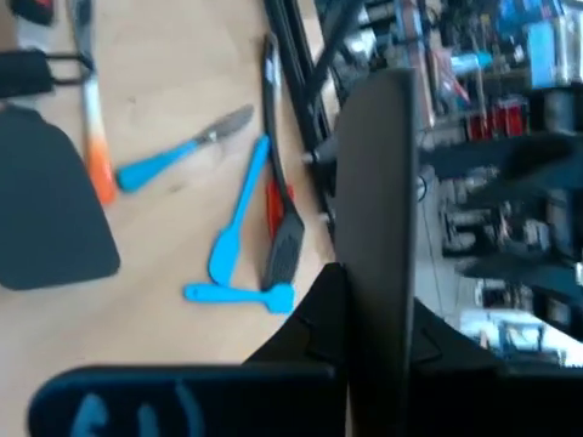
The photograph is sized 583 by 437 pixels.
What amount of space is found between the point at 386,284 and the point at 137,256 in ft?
1.037

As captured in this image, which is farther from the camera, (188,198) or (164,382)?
(188,198)

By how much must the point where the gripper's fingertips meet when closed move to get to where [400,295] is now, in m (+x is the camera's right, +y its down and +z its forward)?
(0.000, -0.005, -0.045)

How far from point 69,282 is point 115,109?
0.524ft

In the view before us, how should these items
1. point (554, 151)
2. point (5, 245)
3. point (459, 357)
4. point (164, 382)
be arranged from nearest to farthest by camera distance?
point (164, 382) < point (459, 357) < point (5, 245) < point (554, 151)

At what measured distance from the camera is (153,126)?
0.371 m

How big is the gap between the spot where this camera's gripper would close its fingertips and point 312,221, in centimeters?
53.0

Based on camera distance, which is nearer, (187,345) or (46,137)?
(46,137)

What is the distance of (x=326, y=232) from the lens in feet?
2.218

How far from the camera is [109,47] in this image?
0.337 metres

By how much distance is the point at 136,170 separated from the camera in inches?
13.70

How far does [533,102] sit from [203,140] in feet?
1.019

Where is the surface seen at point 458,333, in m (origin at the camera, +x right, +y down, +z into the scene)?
(0.029, 0.020, 0.067)

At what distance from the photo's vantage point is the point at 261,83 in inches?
21.04

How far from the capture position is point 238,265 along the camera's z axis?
46.4cm

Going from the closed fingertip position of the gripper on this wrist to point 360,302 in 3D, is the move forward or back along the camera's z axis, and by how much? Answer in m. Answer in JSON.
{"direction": "back", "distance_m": 0.028}

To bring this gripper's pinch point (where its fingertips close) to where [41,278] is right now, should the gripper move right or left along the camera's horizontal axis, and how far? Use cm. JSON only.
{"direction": "left", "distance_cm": 16.0}

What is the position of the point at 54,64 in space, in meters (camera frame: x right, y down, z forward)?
(-0.172, -0.112, 0.295)

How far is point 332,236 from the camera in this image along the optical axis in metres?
0.697

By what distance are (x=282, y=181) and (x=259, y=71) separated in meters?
0.153

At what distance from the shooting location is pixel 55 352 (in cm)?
28.1

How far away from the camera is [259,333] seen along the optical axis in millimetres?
490

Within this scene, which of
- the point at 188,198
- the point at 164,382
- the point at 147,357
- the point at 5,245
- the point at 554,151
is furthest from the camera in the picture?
the point at 188,198

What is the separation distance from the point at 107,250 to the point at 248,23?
37.6 cm

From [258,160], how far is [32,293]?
293 mm

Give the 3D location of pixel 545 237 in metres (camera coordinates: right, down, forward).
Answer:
(0.193, 0.014, 0.285)

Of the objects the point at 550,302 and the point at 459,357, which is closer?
the point at 459,357
